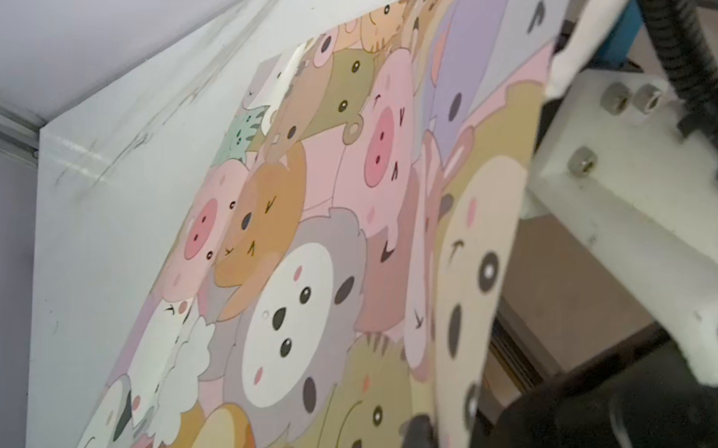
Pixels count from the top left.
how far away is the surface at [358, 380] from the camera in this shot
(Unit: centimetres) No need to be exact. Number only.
15
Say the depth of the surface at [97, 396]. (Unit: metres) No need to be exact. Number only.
0.43
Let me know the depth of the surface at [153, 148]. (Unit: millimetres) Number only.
494
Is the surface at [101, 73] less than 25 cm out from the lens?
no
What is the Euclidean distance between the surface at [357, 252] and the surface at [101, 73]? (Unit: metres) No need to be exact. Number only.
0.51
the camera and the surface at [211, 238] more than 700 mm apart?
no
